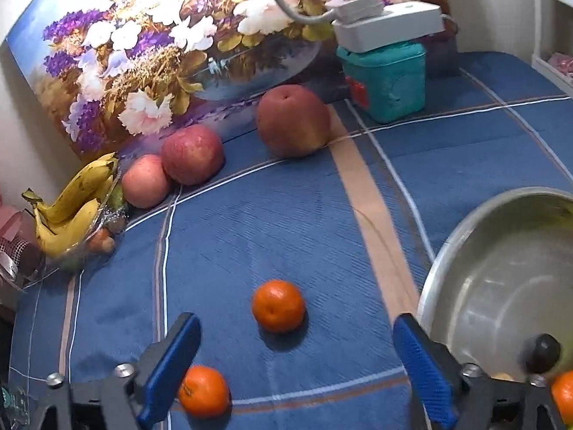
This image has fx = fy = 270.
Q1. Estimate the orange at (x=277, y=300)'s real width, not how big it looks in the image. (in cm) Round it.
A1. 4 cm

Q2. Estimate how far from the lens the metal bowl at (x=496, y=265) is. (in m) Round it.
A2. 0.15 m

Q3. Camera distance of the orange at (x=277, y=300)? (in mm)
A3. 169 mm

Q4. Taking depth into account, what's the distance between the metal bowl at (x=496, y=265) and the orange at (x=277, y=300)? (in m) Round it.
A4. 0.16 m

